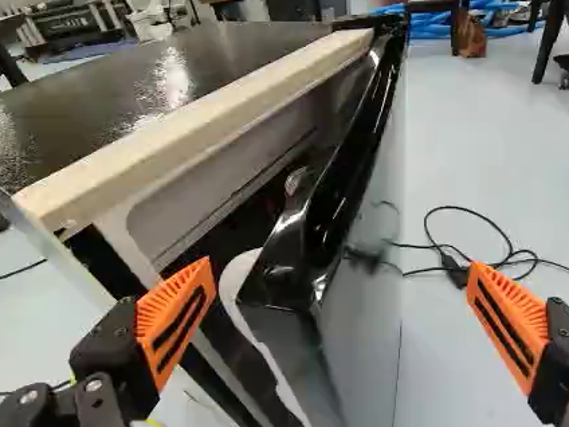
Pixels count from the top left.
sensor-to-point at (2,337) distance = 123 centimeters
the point at (20,396) camera distance = 12 centimeters
estimated 3D distance, the point at (434,61) to the point at (2,337) = 298 centimeters
the point at (71,26) range from camera = 538 centimeters
the point at (446,28)/the point at (94,185) closer to camera = The point at (94,185)
